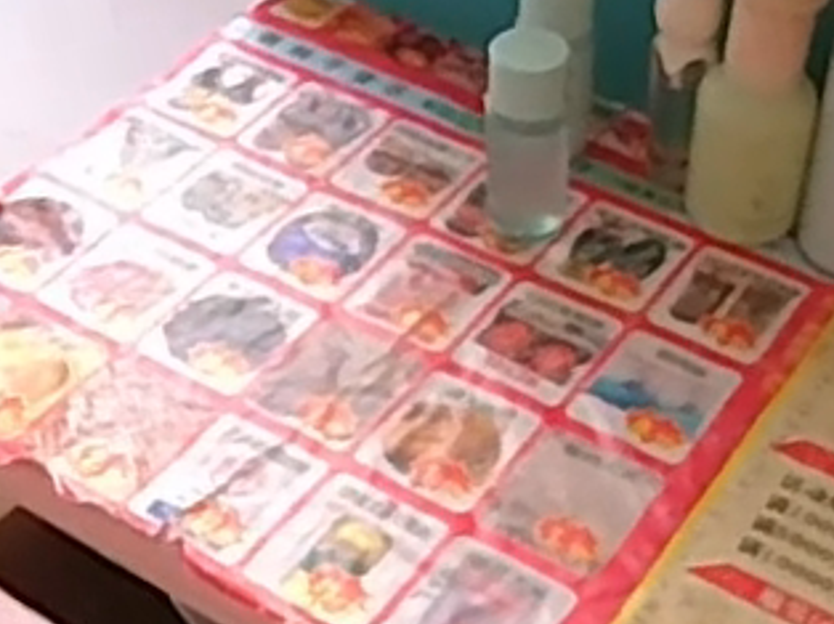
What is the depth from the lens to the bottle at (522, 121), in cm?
53.4
